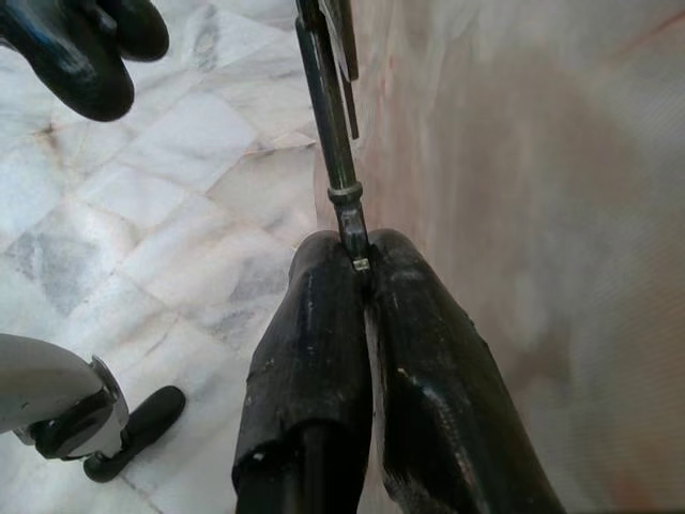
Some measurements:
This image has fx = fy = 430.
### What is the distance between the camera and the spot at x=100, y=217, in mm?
1046 mm

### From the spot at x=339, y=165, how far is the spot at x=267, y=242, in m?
0.957 m

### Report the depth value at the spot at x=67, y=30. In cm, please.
12.4 cm

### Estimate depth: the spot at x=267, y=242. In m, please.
1.026 m

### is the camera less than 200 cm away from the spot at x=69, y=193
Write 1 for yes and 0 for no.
1

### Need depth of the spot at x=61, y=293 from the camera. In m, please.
0.940 m

